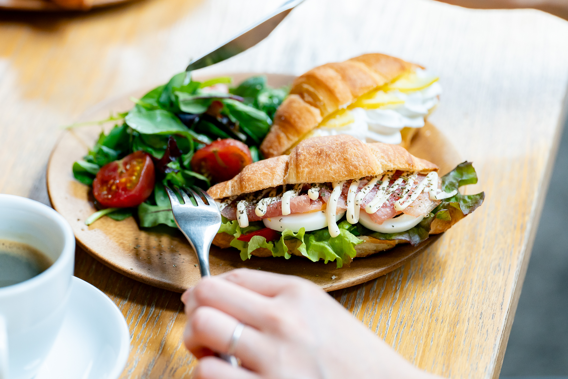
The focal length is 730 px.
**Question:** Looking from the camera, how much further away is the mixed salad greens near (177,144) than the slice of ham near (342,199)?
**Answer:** I'd say 67 millimetres.

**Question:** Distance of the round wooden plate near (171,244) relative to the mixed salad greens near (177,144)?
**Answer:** roughly 93 millimetres

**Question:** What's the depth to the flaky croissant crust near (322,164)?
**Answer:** The camera is 423 millimetres from the flaky croissant crust near (322,164).

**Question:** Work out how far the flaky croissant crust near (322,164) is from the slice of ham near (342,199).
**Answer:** approx 23 millimetres

